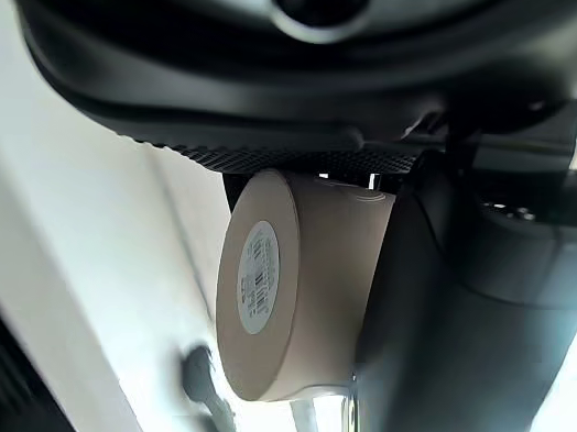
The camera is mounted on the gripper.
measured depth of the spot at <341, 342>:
78mm
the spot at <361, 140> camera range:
62mm
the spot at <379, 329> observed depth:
67mm
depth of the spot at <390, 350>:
63mm
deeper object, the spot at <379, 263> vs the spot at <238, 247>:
the spot at <238, 247>
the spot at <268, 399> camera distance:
81mm
